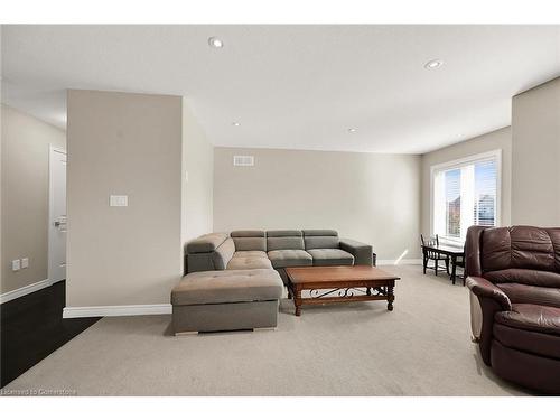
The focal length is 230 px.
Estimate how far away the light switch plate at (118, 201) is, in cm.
265.0
